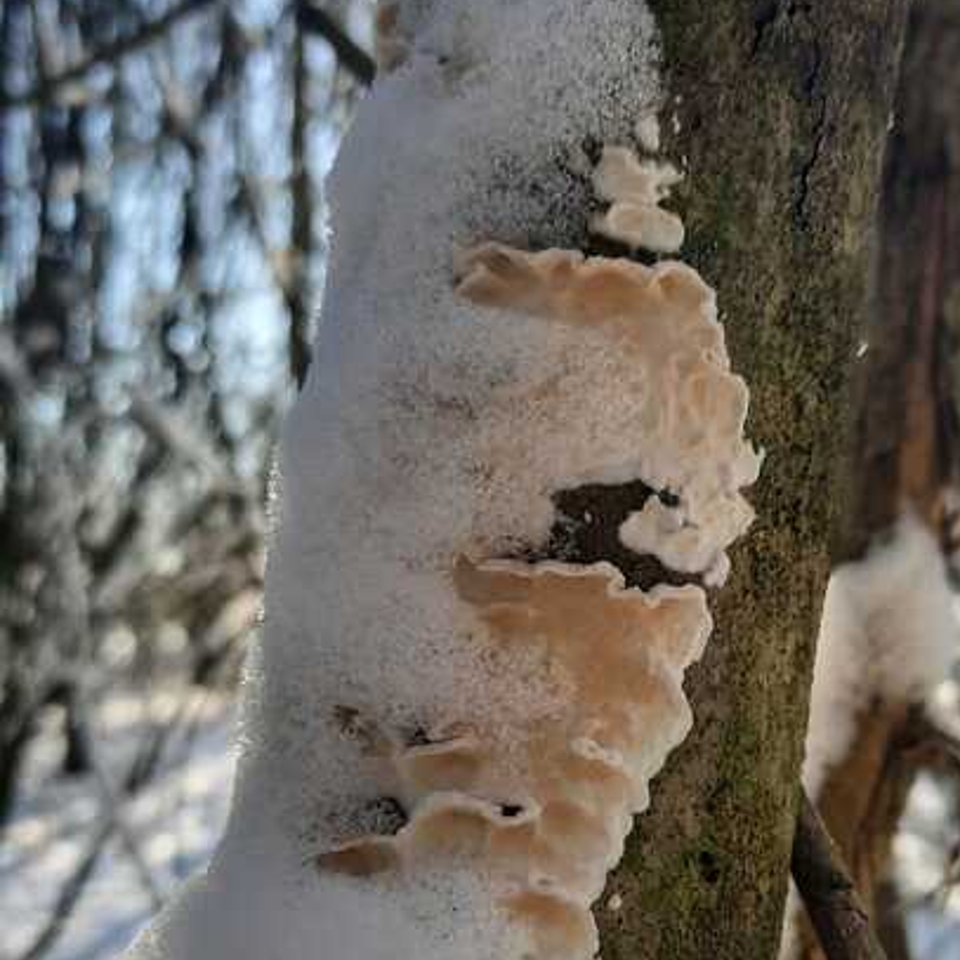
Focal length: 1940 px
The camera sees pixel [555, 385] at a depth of 37cm.
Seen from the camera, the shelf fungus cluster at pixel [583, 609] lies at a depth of 37cm.
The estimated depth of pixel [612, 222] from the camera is 37cm.
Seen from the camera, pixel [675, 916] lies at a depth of 38cm.
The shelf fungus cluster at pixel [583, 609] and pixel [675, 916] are 6cm apart.
